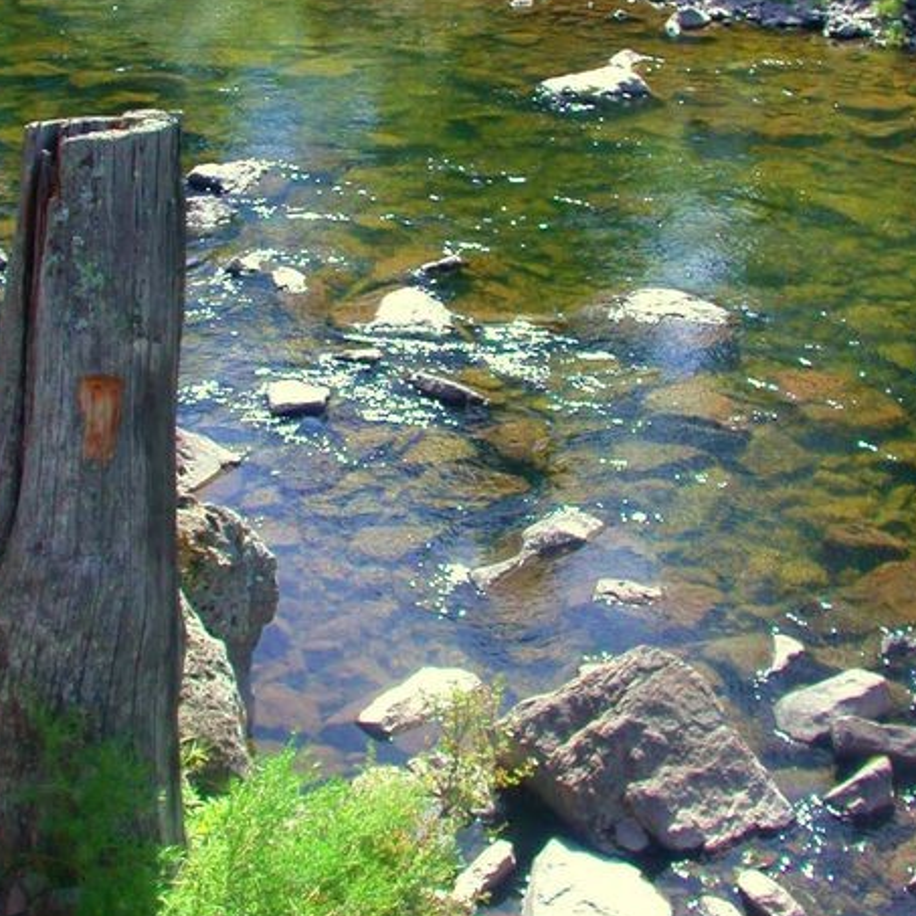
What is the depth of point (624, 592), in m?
8.820
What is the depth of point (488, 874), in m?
6.572
